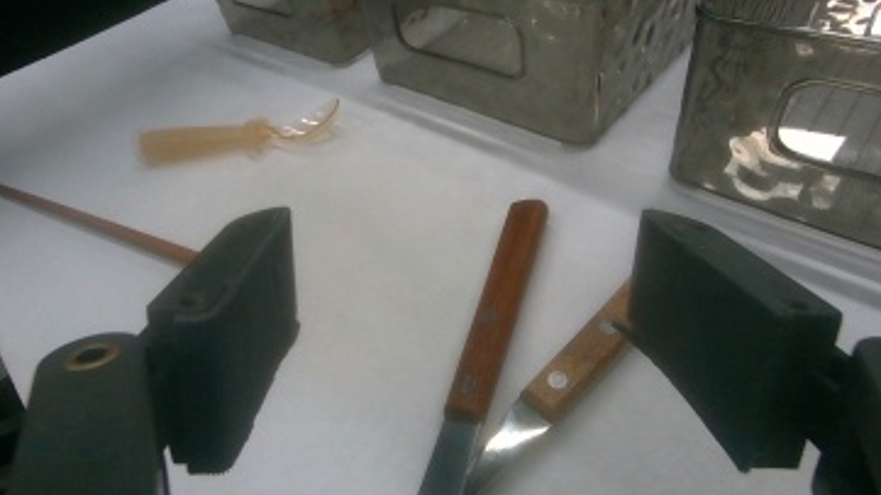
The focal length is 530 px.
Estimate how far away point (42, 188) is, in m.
0.32
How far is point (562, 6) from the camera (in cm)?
21.2
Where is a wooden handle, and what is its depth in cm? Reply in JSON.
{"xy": [574, 369], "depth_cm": 16.6}
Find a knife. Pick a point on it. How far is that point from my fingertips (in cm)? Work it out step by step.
Where the fingertips would meet: pixel (456, 235), depth ≈ 11.2 cm
Knife: pixel (477, 371), depth ≈ 17.2 cm
Ahead = object depth − fingertip depth = 17.2 − 11.2 = 6.0 cm
Right of the fingertips ≈ 1.2 cm
Down from the fingertips ≈ 4.8 cm
Straight-line distance = √(ahead² + right² + down²) = √(6.0² + 1.2² + 4.8²) = 7.8 cm
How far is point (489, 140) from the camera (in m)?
0.28
